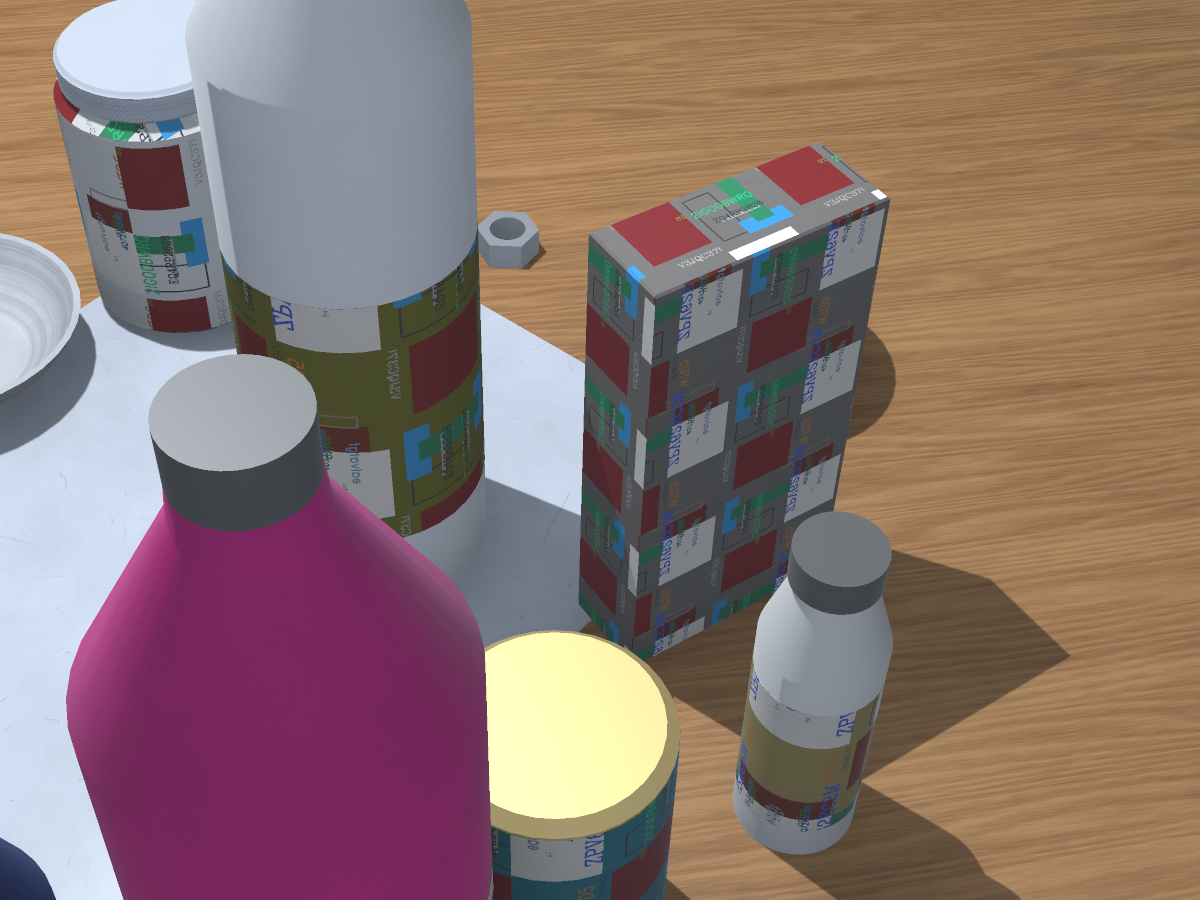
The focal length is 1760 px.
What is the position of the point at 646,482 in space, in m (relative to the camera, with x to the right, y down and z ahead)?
(0.016, 0.011, 0.591)

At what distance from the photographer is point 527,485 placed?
0.729 m

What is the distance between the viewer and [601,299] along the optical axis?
56.3 cm

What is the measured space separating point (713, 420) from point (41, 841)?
0.273m

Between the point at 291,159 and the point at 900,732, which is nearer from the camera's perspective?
the point at 291,159

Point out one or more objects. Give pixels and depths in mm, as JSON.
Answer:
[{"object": "jar", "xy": [141, 164], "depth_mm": 713}, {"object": "can", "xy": [578, 769], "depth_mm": 504}]

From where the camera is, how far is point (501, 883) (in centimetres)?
51.6

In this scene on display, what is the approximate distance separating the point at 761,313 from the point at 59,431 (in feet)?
1.092

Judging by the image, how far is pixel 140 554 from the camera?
343mm

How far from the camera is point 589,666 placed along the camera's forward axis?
52.9 centimetres

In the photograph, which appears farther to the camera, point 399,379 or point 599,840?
point 399,379

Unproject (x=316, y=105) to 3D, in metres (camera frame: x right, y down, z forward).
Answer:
(-0.083, -0.101, 0.513)

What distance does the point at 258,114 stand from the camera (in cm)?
51.9

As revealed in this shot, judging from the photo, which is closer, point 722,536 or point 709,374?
point 709,374

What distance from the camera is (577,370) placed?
30.62 inches

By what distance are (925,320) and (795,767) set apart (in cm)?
29.7

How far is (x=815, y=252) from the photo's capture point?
56.4 cm

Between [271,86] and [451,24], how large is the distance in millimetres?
59
